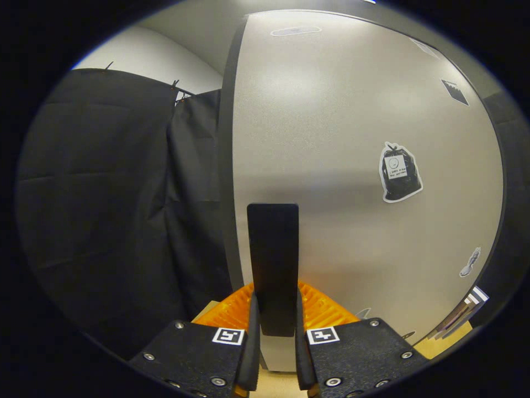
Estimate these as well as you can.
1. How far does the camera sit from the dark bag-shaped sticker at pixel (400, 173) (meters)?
0.106 m
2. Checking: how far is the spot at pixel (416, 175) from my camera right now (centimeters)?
10.3 cm
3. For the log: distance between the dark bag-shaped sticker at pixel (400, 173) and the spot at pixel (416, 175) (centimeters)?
1.7 cm
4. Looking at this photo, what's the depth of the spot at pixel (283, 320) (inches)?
4.3 in
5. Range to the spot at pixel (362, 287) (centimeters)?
12.2 cm
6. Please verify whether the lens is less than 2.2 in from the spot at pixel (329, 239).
no
